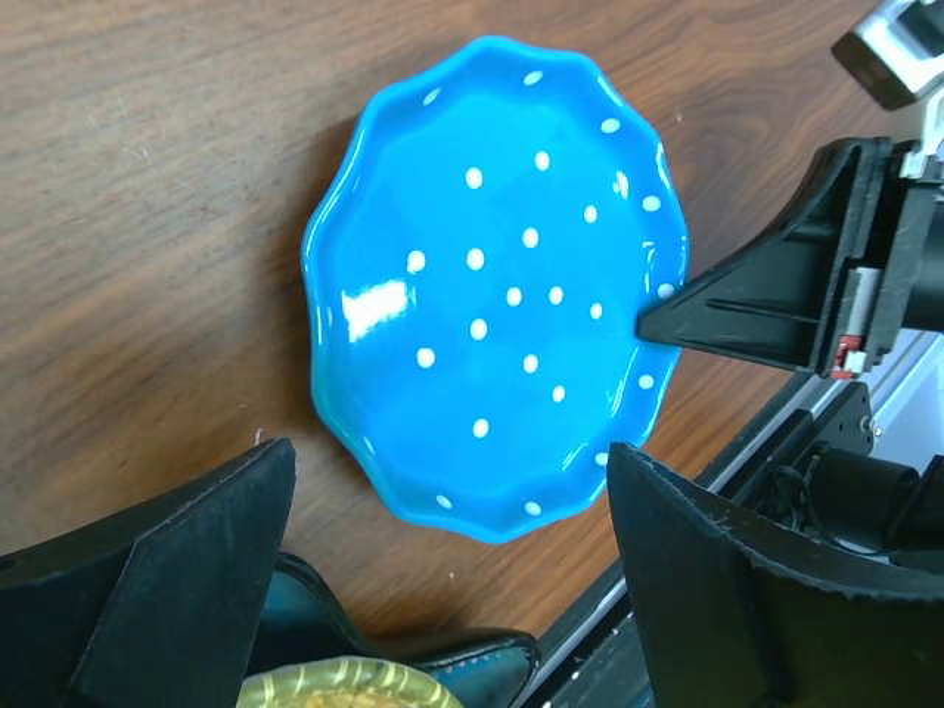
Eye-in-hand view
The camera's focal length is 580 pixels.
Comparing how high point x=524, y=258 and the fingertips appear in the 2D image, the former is higher.
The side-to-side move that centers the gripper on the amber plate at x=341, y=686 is 3.6 cm to the left.
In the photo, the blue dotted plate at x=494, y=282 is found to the right of the gripper.
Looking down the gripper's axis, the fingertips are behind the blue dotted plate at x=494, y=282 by 10.0 cm.
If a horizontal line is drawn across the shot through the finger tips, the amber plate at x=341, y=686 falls below it.
